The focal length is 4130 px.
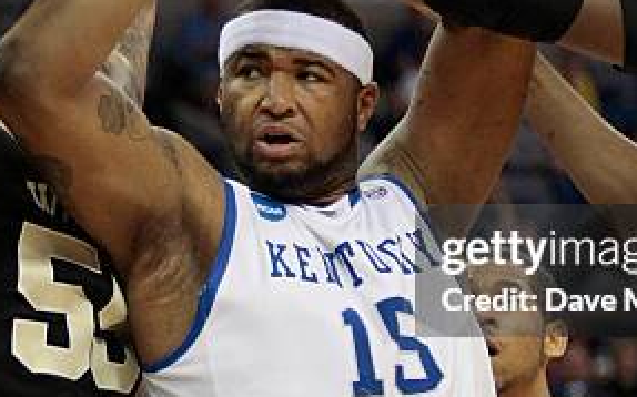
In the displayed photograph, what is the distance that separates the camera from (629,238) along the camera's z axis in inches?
414

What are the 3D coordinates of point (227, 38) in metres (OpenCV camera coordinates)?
(-0.19, -0.34, 8.77)

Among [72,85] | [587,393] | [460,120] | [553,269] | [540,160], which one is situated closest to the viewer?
[72,85]

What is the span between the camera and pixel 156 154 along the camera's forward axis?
7.97m

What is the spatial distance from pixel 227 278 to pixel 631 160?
210 centimetres

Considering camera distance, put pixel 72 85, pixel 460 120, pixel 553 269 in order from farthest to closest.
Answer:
pixel 553 269
pixel 460 120
pixel 72 85

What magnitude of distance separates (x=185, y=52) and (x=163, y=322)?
20.0m

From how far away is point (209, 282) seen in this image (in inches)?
318

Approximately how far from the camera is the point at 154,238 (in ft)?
26.2

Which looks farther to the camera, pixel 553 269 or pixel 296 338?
pixel 553 269

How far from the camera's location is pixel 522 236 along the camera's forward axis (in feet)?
52.4

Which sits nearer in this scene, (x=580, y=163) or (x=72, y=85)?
(x=72, y=85)

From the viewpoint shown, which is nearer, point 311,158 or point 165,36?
point 311,158

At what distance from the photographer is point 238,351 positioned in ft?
26.3

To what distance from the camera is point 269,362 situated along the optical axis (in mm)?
8016

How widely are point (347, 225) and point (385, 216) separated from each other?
17 cm

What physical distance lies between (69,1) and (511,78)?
1568mm

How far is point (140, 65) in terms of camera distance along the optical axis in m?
8.91

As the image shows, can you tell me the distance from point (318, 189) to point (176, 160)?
0.62 metres

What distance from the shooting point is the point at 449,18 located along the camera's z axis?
853cm

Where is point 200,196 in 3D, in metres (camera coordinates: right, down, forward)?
(-0.23, 0.00, 8.14)

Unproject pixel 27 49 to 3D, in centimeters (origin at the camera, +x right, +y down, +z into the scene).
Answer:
(-53, -27, 752)

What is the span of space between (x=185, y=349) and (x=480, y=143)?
1256 mm
